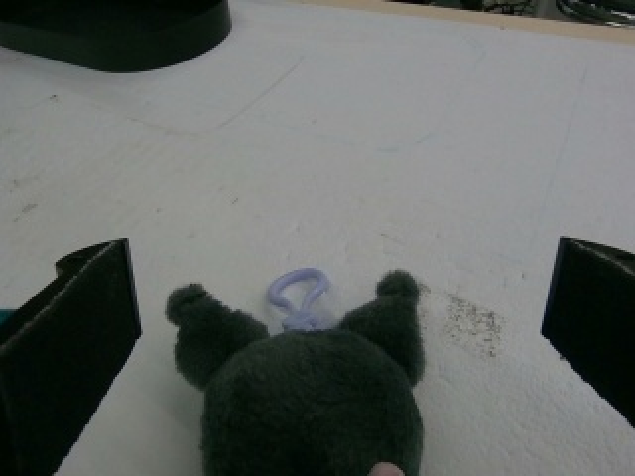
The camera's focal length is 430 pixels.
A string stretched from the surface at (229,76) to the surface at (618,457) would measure 33 cm.
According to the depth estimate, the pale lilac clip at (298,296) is 19 cm from the camera.
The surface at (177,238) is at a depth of 22 cm.
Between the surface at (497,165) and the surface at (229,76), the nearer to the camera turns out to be the surface at (497,165).
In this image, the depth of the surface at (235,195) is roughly 24 cm.
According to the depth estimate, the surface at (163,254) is 22 cm from the camera.
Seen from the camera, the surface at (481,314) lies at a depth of 18 cm.
